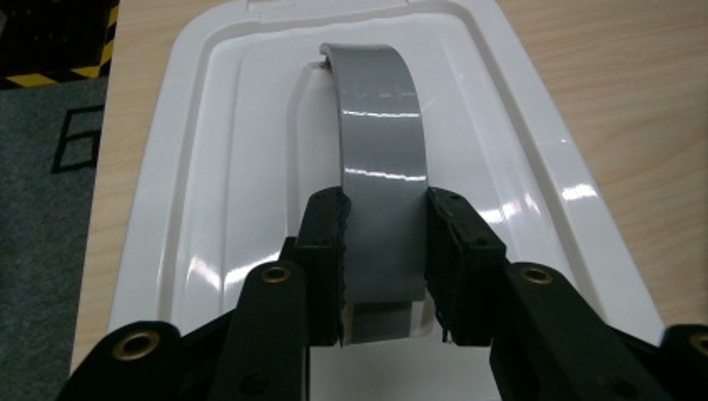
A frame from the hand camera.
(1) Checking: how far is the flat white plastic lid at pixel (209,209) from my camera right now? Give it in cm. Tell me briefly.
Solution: 16.6 centimetres.
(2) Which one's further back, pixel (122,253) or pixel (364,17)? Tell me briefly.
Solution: Probably pixel (364,17).
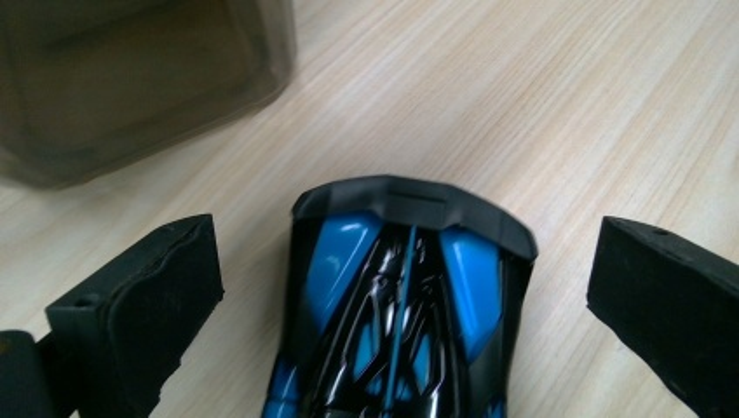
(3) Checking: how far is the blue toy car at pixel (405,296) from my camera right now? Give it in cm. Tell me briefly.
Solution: 10.1 centimetres.
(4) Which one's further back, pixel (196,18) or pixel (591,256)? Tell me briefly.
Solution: Probably pixel (196,18).
